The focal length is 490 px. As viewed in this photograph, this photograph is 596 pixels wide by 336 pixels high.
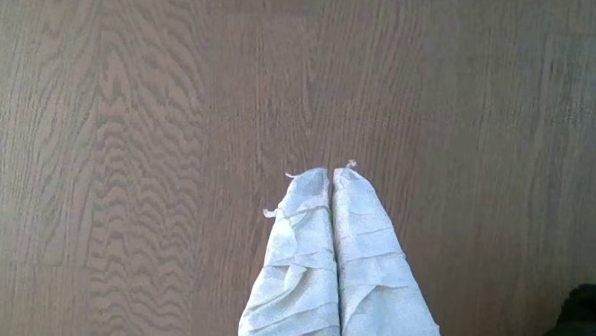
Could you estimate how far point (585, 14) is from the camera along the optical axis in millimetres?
588

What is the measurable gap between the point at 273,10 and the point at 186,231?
28.4cm

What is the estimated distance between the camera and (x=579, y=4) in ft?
1.931

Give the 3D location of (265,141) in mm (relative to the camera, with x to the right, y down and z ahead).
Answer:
(-40, -31, 587)

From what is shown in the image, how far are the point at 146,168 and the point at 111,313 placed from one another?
187mm

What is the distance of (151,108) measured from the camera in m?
0.586

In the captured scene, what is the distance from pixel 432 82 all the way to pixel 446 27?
0.065 m

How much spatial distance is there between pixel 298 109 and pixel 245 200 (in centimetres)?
12.6

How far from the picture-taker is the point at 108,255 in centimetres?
58.5

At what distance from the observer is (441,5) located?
588 millimetres

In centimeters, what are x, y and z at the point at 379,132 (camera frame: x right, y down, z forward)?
(9.5, -4.2, 58.8)

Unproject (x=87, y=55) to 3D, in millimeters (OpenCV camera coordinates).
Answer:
(-255, -135, 586)

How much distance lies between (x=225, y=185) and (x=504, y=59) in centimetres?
36.0

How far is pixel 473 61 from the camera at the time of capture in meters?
0.588

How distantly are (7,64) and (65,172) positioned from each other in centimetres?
14.8

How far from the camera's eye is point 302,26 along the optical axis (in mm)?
588

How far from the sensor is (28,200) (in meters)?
0.585

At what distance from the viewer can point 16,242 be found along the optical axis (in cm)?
58.5
